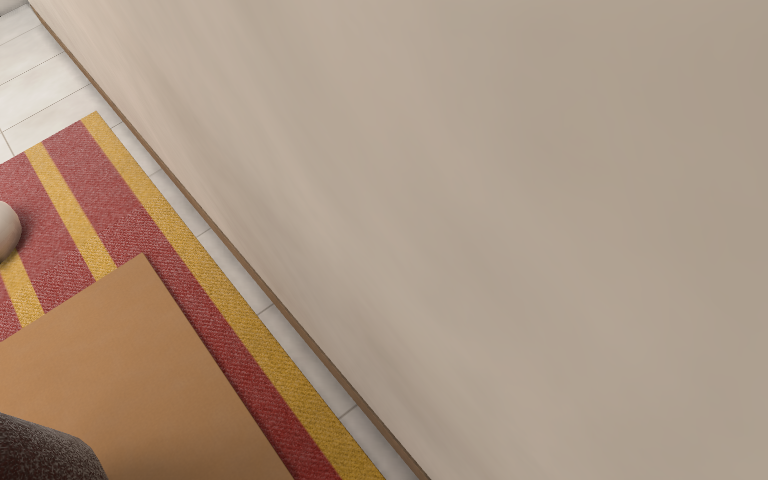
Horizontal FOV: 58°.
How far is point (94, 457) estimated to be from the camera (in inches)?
46.00

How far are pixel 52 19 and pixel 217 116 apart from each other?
1.814 meters

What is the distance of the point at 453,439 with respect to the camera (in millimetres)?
769

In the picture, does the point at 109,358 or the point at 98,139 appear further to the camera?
the point at 98,139

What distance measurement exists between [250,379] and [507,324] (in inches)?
43.98

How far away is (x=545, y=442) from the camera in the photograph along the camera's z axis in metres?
0.491

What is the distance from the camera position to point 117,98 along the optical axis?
1939 millimetres

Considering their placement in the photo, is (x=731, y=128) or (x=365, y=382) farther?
(x=365, y=382)

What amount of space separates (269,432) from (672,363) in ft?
3.835

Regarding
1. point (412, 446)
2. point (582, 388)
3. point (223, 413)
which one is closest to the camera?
point (582, 388)

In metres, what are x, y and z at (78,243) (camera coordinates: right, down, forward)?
(-0.831, 0.010, 1.883)

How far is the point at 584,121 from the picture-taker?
23.8 centimetres

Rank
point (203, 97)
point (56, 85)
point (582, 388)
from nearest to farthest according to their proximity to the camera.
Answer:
1. point (582, 388)
2. point (203, 97)
3. point (56, 85)

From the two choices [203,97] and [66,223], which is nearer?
[203,97]

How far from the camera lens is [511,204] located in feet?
1.049

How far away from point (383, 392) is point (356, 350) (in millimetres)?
77

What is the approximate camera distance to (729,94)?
180 millimetres

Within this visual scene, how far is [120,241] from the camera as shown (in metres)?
1.848

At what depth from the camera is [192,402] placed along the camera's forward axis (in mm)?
1430

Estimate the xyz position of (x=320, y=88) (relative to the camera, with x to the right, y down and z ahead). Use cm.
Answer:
(-4.1, -9.8, 44.8)

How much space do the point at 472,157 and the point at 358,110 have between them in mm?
112

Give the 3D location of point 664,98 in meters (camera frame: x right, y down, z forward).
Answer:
(0.081, -0.041, 0.200)

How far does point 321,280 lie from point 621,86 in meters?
0.692
